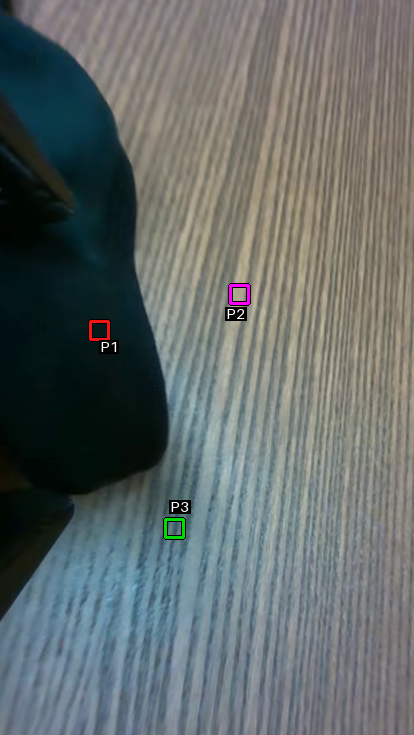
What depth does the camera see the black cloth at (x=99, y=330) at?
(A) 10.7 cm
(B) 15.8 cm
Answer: (A) 10.7 cm
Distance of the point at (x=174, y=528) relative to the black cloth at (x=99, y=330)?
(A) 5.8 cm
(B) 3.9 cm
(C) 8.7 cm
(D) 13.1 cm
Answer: (A) 5.8 cm
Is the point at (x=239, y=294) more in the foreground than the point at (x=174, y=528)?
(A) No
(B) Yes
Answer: (A) No
